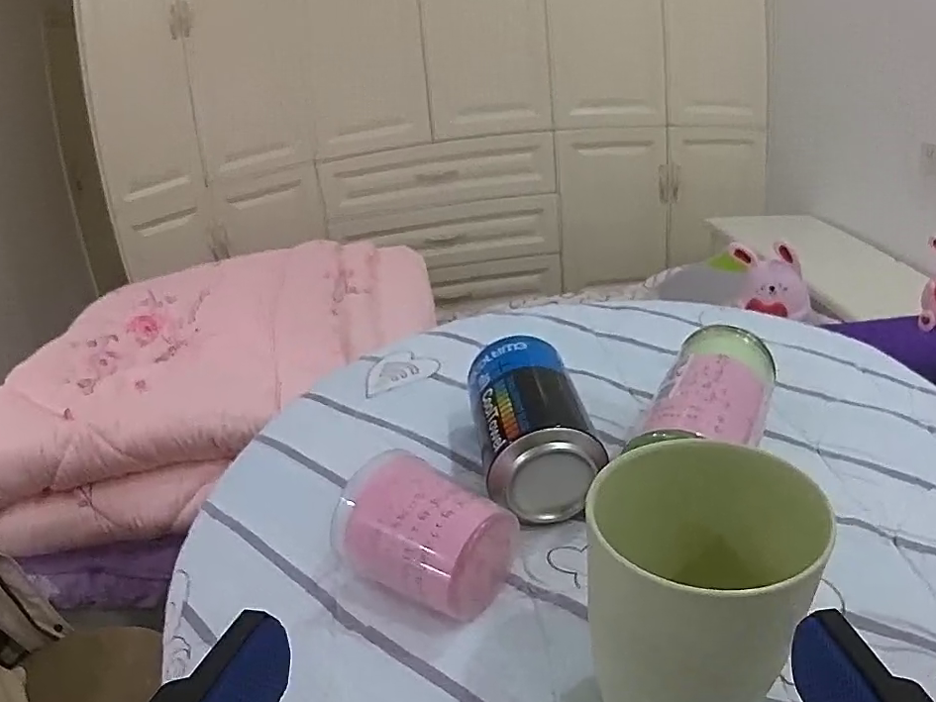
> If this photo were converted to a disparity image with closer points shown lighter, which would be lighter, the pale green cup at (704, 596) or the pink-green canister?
the pale green cup
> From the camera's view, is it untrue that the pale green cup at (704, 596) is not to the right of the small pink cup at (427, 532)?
yes
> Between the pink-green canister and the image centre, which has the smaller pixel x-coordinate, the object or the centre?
the centre
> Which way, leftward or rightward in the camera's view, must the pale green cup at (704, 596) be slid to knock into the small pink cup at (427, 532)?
leftward
